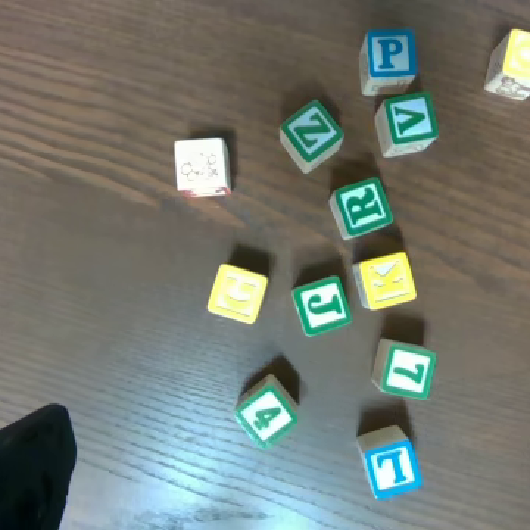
- Suppose the wooden block at x=265, y=410 is dragged straight away from the cube at x=387, y=451. Which way does it move in the camera's view, right or left?
= left
- In a pixel editor, which arrow, left or right, would you hold to drag a marker placed on the wooden block at x=265, y=410 over to the cube at x=387, y=451?
= right
